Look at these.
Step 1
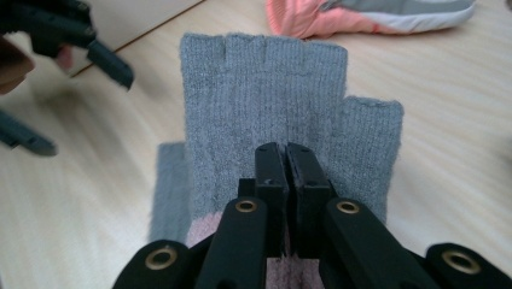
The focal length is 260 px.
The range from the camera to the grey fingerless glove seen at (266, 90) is 0.13 metres.
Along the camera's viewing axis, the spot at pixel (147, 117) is 0.25 metres out.
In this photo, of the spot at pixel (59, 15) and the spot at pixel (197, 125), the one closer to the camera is the spot at pixel (197, 125).
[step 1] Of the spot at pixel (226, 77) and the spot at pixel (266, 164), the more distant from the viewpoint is the spot at pixel (226, 77).
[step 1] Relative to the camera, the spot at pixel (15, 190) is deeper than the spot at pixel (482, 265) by 0.17 metres.
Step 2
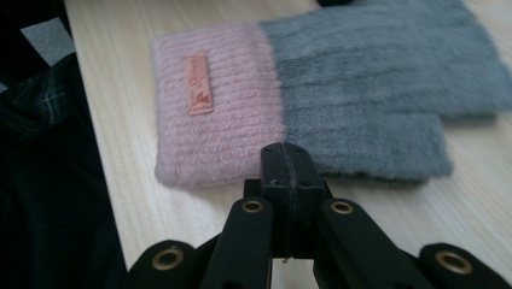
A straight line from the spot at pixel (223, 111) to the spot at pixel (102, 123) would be 0.09 metres long.
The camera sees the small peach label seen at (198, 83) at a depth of 0.12 metres.
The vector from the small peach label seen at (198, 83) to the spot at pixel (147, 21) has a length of 0.10 metres.
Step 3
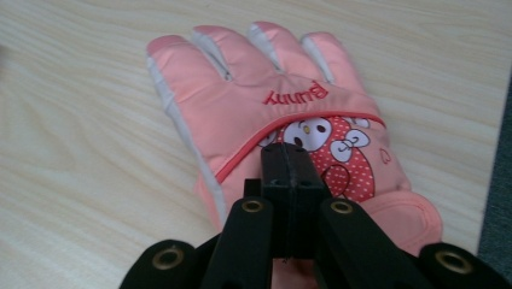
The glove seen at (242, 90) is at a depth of 0.11 metres.
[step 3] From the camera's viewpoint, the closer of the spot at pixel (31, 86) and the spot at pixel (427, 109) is the spot at pixel (427, 109).
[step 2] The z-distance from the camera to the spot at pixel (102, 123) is 0.16 metres.
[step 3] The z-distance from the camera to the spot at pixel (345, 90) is 0.12 metres.
